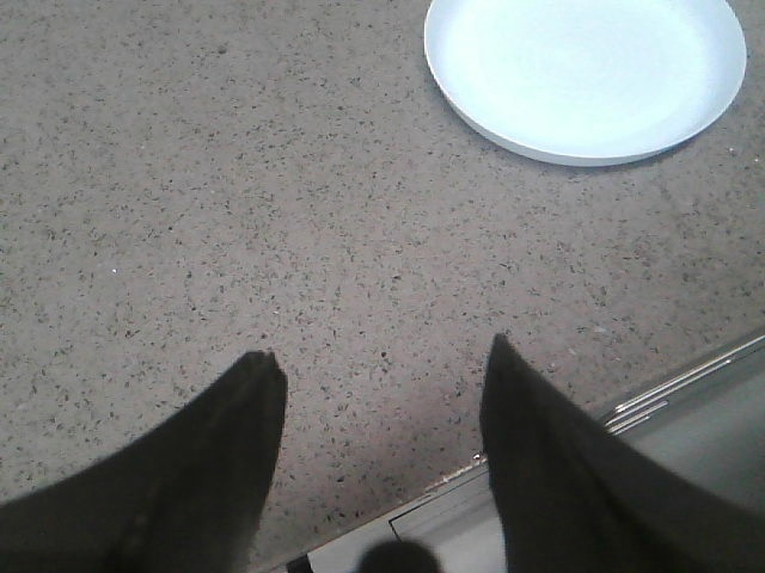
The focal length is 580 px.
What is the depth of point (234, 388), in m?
0.10
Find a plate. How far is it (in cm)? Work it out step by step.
Pixel: (569, 82)
Edge pixels: (438, 82), (741, 82)
Apparent size = 741 − 438 = 303 px
Real size ≈ 16.5 cm
Depth = focal length × real size / apparent size = 580 × 16.5 / 303 = 31.6 cm
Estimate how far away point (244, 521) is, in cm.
10.1
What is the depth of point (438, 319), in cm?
28.7
